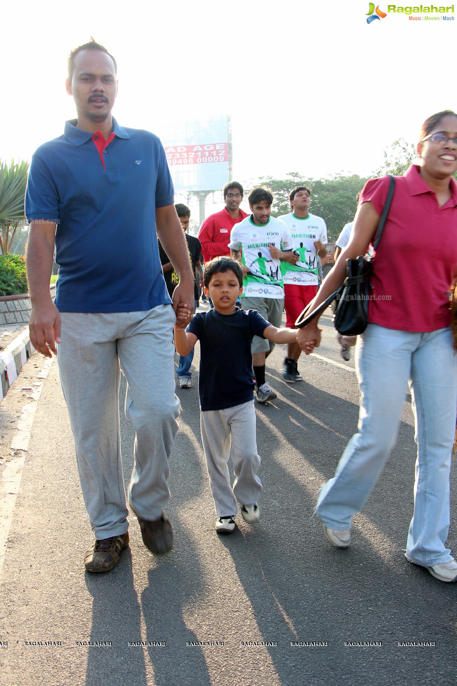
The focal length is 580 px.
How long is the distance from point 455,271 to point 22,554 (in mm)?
2509

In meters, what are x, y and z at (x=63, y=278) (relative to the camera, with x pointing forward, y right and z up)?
(2.67, -0.76, 0.30)

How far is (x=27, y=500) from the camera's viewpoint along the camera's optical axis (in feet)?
11.8

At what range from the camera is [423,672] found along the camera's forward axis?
2.04m

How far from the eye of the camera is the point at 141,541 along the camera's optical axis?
309 centimetres

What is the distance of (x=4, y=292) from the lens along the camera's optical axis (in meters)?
12.6

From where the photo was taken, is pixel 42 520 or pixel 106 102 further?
pixel 42 520

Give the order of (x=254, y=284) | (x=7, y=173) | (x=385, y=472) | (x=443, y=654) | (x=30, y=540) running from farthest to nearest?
(x=7, y=173) > (x=254, y=284) > (x=385, y=472) > (x=30, y=540) > (x=443, y=654)

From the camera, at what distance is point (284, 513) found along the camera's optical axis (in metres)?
3.34

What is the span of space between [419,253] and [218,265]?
1127 millimetres

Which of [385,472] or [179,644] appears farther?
[385,472]

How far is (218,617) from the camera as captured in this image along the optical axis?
2371mm

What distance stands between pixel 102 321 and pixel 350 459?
1.29 metres

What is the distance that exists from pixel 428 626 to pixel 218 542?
44.0 inches

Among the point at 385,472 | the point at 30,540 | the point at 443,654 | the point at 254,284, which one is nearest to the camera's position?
the point at 443,654

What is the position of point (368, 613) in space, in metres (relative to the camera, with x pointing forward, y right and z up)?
(2.37, 0.57, -1.10)

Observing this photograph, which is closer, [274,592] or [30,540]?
[274,592]

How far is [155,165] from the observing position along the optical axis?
277 cm

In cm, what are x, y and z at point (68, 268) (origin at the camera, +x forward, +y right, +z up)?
(264, -73, 34)

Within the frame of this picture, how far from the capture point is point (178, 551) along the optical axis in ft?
9.66

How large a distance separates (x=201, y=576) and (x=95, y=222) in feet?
5.52

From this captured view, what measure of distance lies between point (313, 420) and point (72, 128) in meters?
3.36

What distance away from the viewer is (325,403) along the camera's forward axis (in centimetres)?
570
